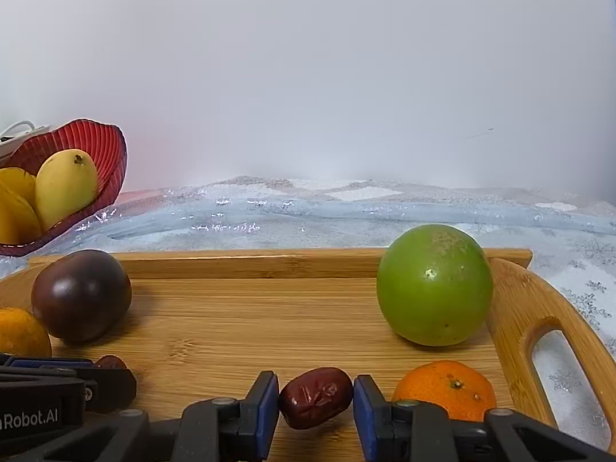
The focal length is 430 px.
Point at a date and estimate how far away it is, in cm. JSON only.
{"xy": [315, 395], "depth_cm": 13.7}
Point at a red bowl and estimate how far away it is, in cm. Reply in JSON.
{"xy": [102, 142], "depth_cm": 46.0}
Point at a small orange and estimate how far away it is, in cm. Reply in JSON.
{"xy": [452, 385], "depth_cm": 14.0}
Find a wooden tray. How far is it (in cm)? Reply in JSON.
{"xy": [210, 320], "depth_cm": 24.1}
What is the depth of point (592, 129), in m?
0.508
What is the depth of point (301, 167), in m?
0.608
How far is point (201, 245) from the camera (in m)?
0.357
